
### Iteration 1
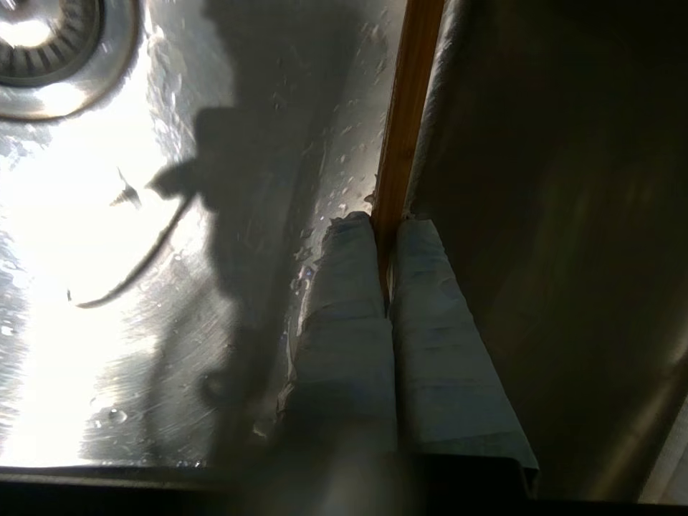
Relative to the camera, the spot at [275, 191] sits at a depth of 278 mm.
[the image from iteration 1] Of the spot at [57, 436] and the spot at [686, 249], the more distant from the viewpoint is the spot at [57, 436].

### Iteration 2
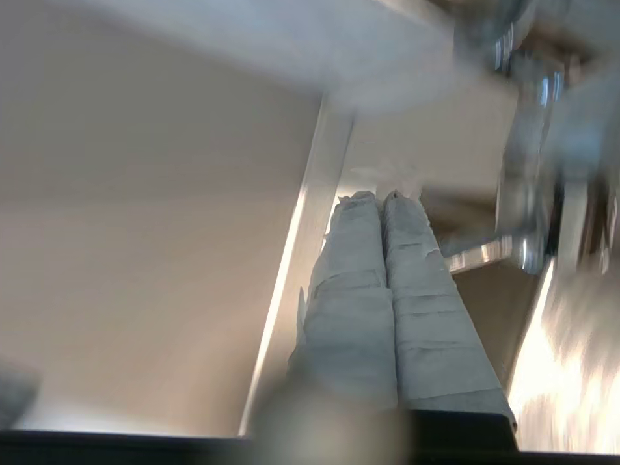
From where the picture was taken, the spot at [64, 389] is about 526 mm away.
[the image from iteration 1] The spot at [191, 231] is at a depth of 269 mm.
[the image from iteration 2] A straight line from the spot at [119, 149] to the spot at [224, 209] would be 139 mm long.
